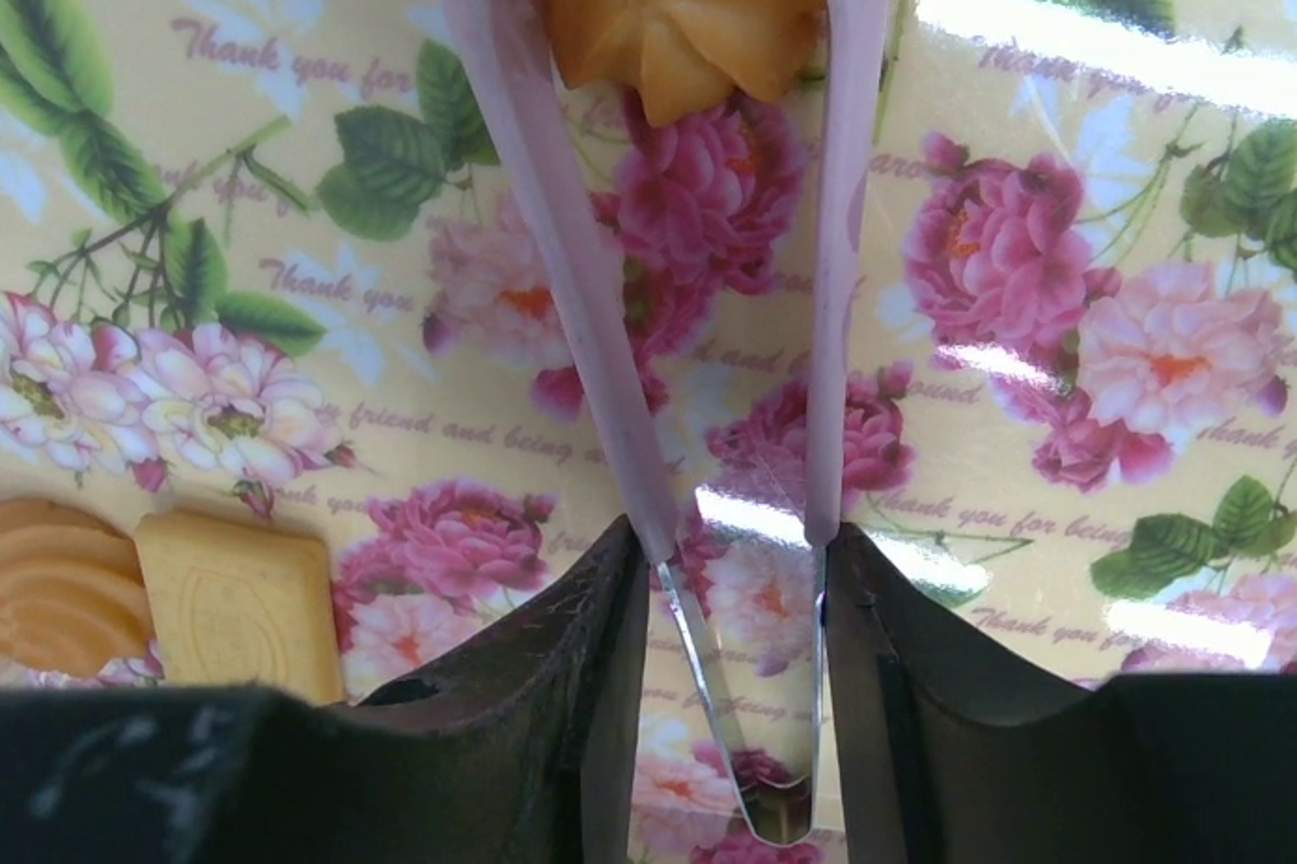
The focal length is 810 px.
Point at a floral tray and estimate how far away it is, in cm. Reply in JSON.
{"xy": [1204, 424], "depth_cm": 13.8}
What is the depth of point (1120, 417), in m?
0.14
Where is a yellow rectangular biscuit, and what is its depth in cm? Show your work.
Location: (236, 575)
Endpoints: (147, 593), (330, 619)
Apparent size = √((330 − 147)² + (619 − 593)²) = 185 px
True size ≈ 3.6 cm
Distance from the camera = focal length × true size ÷ apparent size = 810 × 3.6 ÷ 185 = 15.8 cm
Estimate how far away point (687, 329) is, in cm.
13.3
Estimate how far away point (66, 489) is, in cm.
15.8
